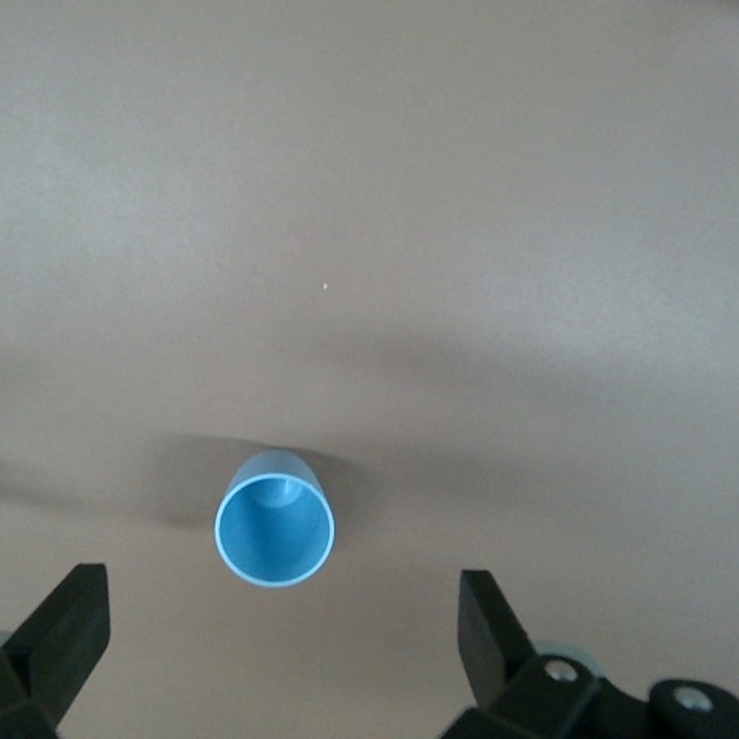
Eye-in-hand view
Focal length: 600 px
how far is the small light-blue cup at pixel 274,524 in front of gripper along the direction its pointing
(in millimetres)
309
I need to center on the small light-blue cup at pixel 274,524. Shift left or right?
left
